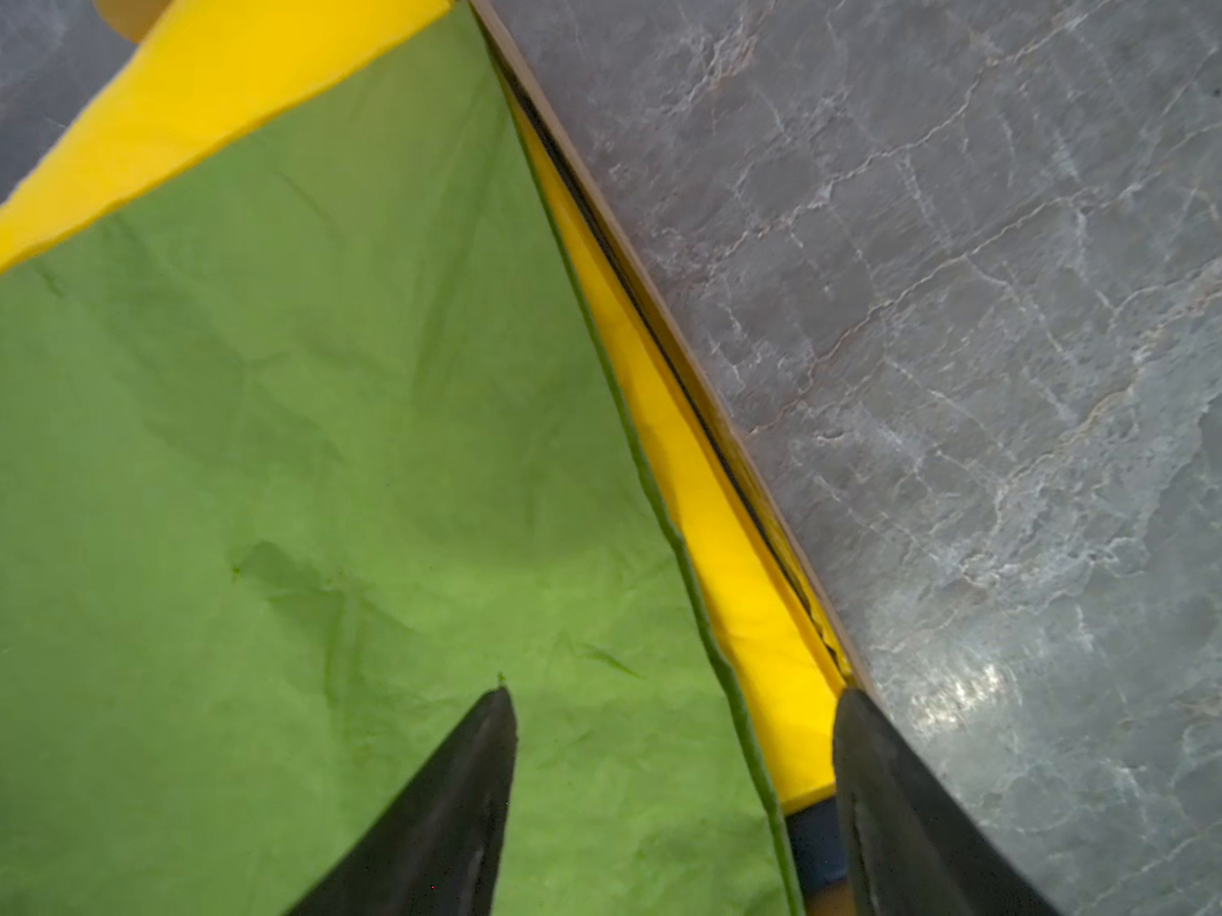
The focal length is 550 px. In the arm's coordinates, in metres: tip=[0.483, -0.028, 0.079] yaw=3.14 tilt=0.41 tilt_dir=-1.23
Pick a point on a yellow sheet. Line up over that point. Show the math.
Yellow sheet: at (262, 67)
Spot straight below the gripper: (680, 656)
Offset right in the picture ≈ -0.080 m
Offset up in the picture ≈ 0.111 m
Picture right, in the arm's axes = (cos(yaw), sin(yaw)) = (cos(3.14), sin(3.14)) = (-1.000, 0.002)
Picture up, in the arm's axes = (-sin(yaw), cos(yaw)) = (-0.002, -1.000)
Move = offset right × picture right + offset up × picture up = -0.080 × (-1.000, 0.002) + 0.111 × (-0.002, -1.000) = (0.080, -0.111) m
Goal = tip + move = (0.483, -0.028) + (0.080, -0.111) = (0.563, -0.139) m
Distance to move = √(0.080² + (-0.111)²) = 0.137 m
Lined up already (within 0.02 m)? 0.137 ≥ 0.02, so no
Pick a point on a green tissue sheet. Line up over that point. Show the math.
Green tissue sheet: at (262, 445)
Spot straight below the gripper: (680, 656)
Offset right in the picture ≈ -0.093 m
Offset up in the picture ≈ 0.041 m
Picture right, in the arm's axes = (cos(yaw), sin(yaw)) = (cos(3.14), sin(3.14)) = (-1.000, 0.002)
Picture up, in the arm's axes = (-sin(yaw), cos(yaw)) = (-0.002, -1.000)
Move = offset right × picture right + offset up × picture up = -0.093 × (-1.000, 0.002) + 0.041 × (-0.002, -1.000) = (0.093, -0.041) m
Goal = tip + move = (0.483, -0.028) + (0.093, -0.041) = (0.576, -0.069) m
Distance to move = √(0.093² + (-0.041)²) = 0.102 m
Lined up already (within 0.02 m)? 0.102 ≥ 0.02, so no
